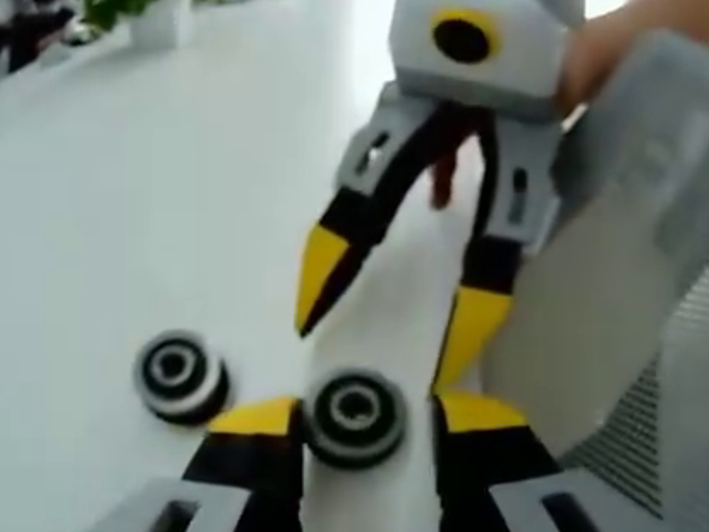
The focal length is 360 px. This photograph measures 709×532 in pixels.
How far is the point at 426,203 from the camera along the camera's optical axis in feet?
0.861

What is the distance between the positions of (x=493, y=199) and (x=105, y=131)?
401mm

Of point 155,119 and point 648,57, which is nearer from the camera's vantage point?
point 648,57

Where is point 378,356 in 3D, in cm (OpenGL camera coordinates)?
(1.2, -4.5, -17.6)

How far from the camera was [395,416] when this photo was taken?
0.444 feet

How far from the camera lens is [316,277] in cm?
15.7

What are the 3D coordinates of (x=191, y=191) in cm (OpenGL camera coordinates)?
(-12.4, 5.4, -25.4)

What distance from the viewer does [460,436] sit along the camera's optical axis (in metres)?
0.084

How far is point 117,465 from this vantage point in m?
0.120

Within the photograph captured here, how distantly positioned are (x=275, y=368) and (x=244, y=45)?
2.075 ft

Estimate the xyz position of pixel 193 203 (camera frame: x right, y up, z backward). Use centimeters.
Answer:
(-11.8, 4.4, -24.5)

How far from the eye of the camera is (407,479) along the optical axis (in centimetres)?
13.5

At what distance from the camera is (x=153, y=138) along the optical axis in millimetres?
309

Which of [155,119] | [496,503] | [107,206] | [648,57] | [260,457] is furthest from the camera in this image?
[155,119]

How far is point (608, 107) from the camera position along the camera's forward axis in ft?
0.513

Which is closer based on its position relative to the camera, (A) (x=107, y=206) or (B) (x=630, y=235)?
(B) (x=630, y=235)

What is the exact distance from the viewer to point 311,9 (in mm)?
936

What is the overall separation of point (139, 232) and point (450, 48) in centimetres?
22.0

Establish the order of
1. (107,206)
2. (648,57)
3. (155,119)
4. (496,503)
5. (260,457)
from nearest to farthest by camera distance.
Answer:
1. (496,503)
2. (260,457)
3. (648,57)
4. (107,206)
5. (155,119)

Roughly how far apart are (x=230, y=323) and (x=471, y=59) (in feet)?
0.547

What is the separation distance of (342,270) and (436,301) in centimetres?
6.9

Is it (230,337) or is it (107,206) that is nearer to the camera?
(230,337)

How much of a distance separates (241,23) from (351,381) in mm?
942
